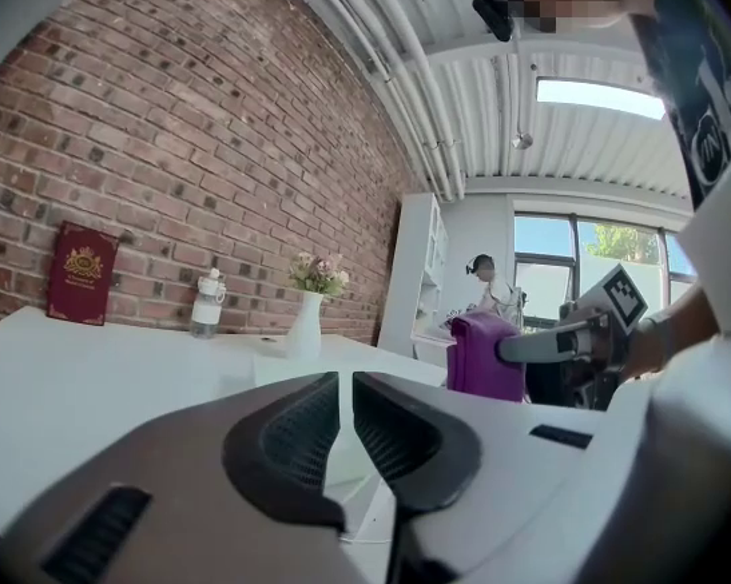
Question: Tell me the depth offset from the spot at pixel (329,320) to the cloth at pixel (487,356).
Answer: -35.6 inches

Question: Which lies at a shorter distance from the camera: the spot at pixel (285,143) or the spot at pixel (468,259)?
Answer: The spot at pixel (285,143)

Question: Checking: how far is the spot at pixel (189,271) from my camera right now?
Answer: 18.5 inches

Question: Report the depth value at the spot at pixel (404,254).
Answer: 61.2 inches

